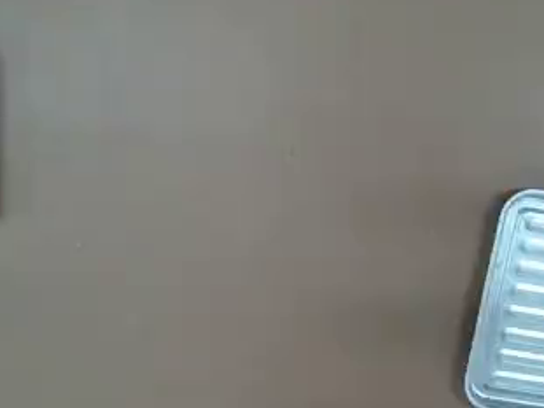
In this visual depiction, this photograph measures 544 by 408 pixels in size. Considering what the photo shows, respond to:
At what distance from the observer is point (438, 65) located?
55.2 cm

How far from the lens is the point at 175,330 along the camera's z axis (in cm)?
58.6

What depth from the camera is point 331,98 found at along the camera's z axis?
559 mm

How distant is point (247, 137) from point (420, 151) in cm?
14.3

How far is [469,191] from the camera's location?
22.08 inches

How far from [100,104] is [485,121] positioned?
312 mm

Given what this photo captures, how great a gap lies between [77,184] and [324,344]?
0.798 feet

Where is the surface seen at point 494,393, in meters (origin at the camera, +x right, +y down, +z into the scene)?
(0.197, 0.168, 0.574)

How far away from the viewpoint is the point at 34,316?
591mm

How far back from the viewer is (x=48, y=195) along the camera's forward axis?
57.9cm

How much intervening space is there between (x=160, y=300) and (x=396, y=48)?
0.286 metres

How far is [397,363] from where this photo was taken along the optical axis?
1.901 ft

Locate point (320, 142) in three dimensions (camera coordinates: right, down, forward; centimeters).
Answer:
(4.1, -4.9, 56.3)

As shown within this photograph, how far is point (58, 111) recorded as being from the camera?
1.875 feet

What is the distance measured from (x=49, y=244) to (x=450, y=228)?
1.095 ft

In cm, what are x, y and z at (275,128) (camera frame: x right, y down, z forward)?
(0.4, -6.0, 56.4)

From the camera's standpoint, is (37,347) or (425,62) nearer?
(425,62)

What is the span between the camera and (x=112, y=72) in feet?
1.858

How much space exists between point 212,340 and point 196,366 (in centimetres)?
2.8
